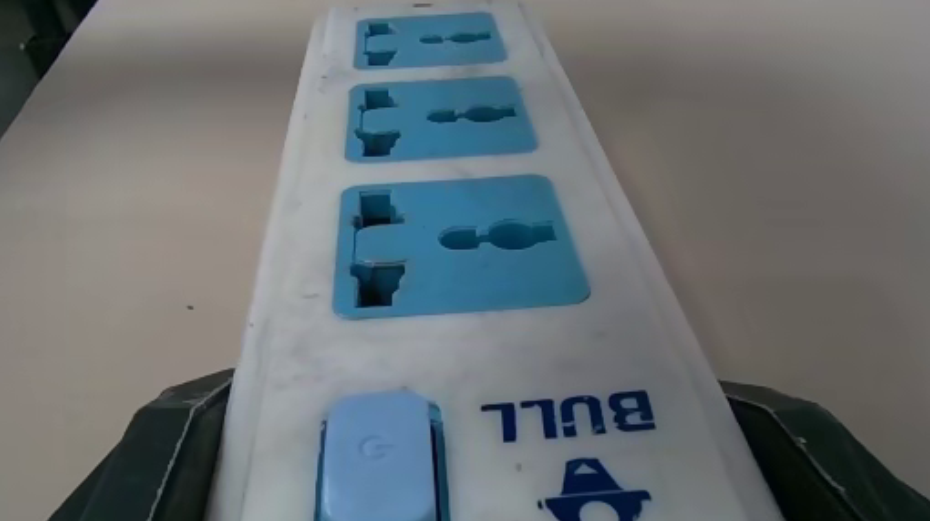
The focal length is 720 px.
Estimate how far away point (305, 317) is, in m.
0.087
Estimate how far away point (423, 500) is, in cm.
6.5
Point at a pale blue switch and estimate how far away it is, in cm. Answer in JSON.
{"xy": [376, 476], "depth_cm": 6.7}
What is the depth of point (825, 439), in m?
0.070
